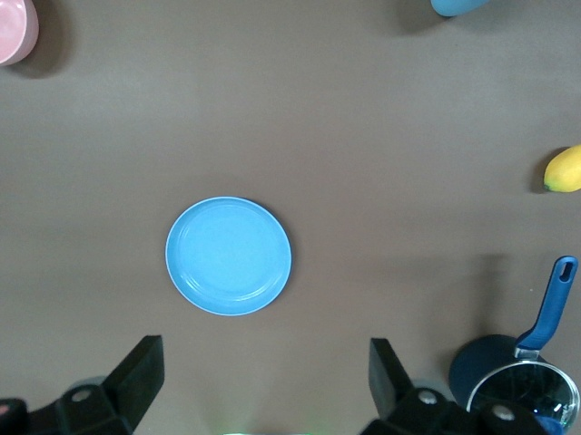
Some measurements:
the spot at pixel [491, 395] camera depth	55.1 cm
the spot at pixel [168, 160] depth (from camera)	54.3 cm
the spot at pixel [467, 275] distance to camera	57.7 cm
